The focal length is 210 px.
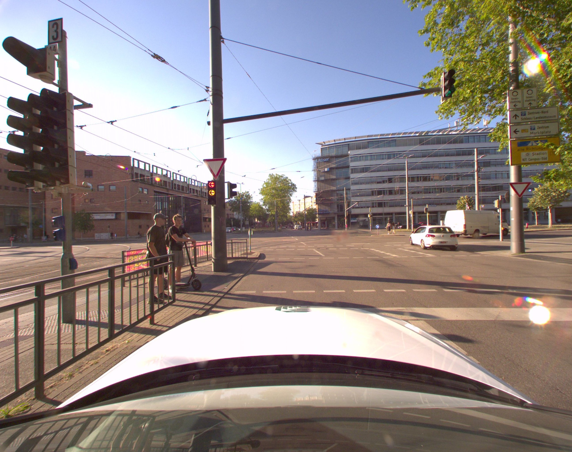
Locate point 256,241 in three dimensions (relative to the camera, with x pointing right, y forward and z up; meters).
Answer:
(-3.77, 24.05, -1.81)

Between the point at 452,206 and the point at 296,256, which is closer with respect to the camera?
the point at 296,256

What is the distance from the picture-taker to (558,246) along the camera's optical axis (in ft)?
38.8

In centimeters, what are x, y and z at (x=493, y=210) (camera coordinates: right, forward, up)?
(1948, 2047, 135)

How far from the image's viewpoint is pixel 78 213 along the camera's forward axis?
5154cm

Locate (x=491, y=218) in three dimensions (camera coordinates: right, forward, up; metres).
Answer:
(18.92, 20.07, 0.55)

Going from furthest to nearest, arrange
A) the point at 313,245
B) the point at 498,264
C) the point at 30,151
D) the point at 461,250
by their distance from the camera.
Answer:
the point at 313,245 → the point at 461,250 → the point at 498,264 → the point at 30,151

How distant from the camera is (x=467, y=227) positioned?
18941 mm

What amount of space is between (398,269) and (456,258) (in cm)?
413

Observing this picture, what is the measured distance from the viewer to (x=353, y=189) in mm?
60119

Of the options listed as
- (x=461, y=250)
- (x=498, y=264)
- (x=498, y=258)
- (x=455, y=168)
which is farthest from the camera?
(x=455, y=168)

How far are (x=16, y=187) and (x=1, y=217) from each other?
7791mm

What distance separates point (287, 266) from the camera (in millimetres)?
8321

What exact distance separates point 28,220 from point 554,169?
7588 centimetres

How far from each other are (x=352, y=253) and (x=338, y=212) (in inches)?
2019

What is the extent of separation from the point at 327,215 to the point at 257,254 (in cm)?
5446

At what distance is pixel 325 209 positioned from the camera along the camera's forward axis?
204ft

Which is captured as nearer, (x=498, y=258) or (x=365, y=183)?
(x=498, y=258)

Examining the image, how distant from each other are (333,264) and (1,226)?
271 feet

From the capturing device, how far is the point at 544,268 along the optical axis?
7096 millimetres

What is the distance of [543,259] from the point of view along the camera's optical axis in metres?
8.60

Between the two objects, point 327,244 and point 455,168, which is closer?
point 327,244

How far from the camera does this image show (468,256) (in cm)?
988
